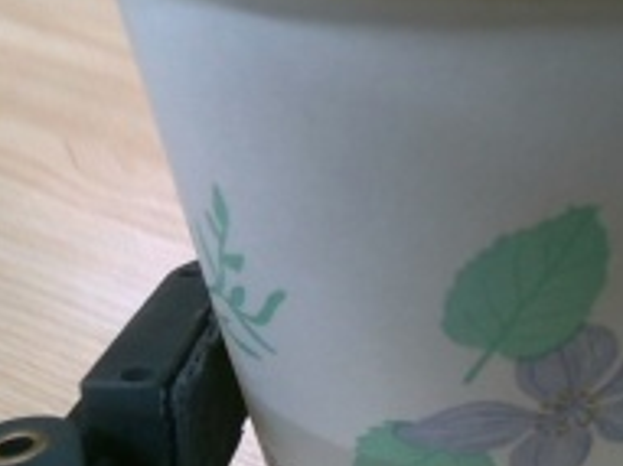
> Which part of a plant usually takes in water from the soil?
The roots usually take in water from the soil.
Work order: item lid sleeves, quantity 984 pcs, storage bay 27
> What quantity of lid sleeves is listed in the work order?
The work order lists 984 pcs of lid sleeves.
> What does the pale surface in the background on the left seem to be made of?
Wood or a wood-look material
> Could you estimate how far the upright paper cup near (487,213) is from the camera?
Roughly 1.8 in.
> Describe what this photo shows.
A white cup printed with green leaves and a purple flower fills most of the view. A black gripper part is beside it at the lower left, and a light wood-grain surface is visible behind them.
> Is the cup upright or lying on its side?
The cup appears to be upright.
